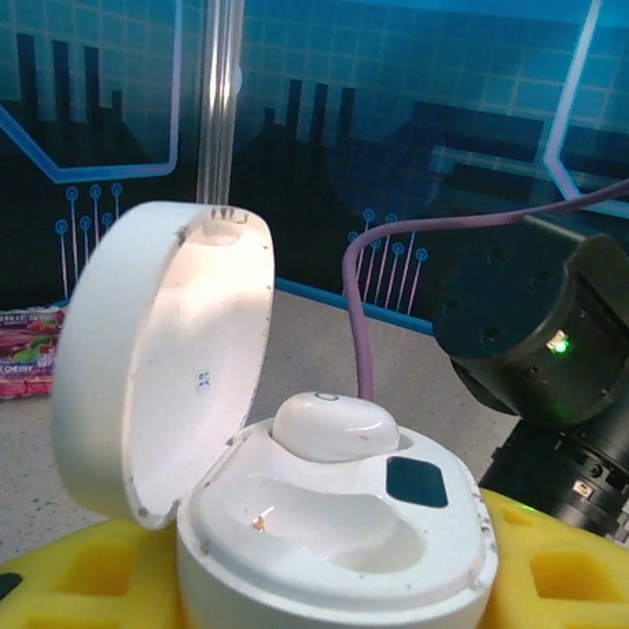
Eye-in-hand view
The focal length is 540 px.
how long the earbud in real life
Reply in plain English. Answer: 0.8 inches end to end.
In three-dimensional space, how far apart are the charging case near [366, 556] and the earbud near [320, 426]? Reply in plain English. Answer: That's roughly 0.9 inches.
